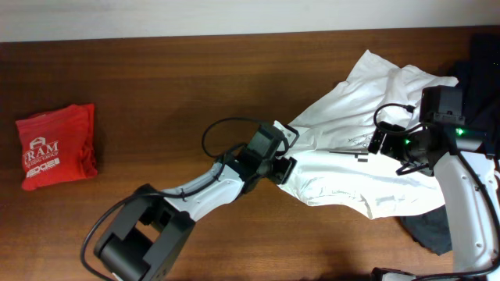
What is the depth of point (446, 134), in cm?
52.2
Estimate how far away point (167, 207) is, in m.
0.482
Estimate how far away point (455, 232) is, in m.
0.475
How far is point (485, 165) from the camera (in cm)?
49.4
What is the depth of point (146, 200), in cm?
46.8
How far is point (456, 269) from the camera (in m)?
0.447
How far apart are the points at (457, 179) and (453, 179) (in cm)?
0.7
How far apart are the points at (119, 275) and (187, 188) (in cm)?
14.7
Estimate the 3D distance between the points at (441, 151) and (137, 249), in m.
0.450
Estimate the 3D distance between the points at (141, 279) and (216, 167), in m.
0.226
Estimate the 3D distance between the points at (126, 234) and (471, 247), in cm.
43.0
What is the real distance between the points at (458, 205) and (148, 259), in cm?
41.4
